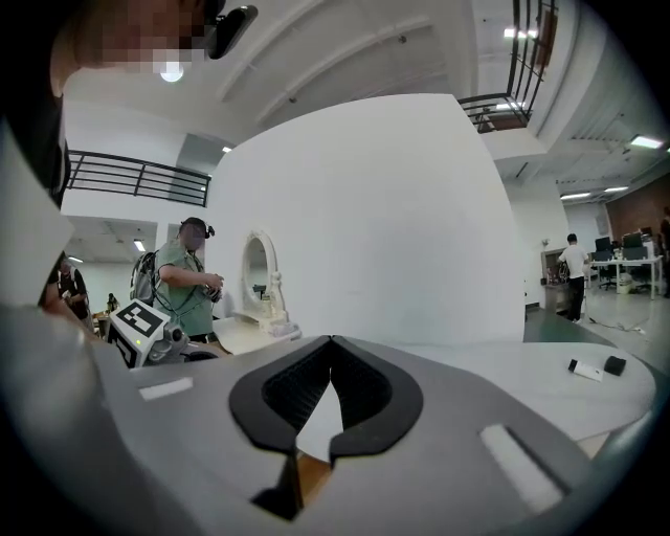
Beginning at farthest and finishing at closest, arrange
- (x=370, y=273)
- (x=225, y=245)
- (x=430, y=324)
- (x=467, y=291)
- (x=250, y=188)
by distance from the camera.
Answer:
(x=225, y=245) > (x=250, y=188) > (x=370, y=273) > (x=430, y=324) > (x=467, y=291)

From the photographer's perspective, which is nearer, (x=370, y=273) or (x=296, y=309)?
(x=370, y=273)

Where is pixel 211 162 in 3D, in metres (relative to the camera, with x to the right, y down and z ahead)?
(-3.801, -3.138, 3.660)

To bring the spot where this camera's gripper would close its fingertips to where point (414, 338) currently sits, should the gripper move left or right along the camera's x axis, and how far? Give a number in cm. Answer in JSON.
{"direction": "right", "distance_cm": 37.1}

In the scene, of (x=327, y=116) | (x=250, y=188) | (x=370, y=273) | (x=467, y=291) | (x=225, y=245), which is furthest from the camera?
(x=225, y=245)

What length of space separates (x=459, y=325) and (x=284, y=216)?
127.1 centimetres

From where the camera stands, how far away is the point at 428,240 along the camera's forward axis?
629 mm

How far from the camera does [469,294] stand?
0.53 m

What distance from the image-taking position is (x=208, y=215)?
2534mm

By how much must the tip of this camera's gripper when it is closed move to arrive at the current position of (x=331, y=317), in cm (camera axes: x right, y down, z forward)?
(-1.5, 26.1, 79.5)

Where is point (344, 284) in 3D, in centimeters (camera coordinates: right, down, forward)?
(5.4, 10.9, 85.7)

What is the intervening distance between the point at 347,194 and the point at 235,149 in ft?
8.46

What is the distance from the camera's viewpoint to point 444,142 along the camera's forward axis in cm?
56.1

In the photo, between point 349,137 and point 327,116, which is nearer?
point 349,137

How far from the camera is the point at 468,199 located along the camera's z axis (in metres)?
0.53

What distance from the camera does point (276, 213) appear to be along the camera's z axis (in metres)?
1.22

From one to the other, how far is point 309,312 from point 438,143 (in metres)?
1.20

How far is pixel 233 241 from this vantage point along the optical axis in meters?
1.69

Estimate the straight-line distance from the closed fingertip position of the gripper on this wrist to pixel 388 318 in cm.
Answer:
70.0

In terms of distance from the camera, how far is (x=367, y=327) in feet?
2.54

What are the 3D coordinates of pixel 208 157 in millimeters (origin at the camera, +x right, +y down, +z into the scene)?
(-3846, -3257, 3513)

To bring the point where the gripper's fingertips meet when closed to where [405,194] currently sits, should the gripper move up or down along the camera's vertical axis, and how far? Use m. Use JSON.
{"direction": "up", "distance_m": 0.386}

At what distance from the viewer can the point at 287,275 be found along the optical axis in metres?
1.12

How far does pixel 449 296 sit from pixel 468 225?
309 millimetres

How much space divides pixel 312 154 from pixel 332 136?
0.633 ft

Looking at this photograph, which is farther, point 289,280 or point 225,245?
point 225,245

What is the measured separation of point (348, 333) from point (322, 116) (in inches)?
61.69
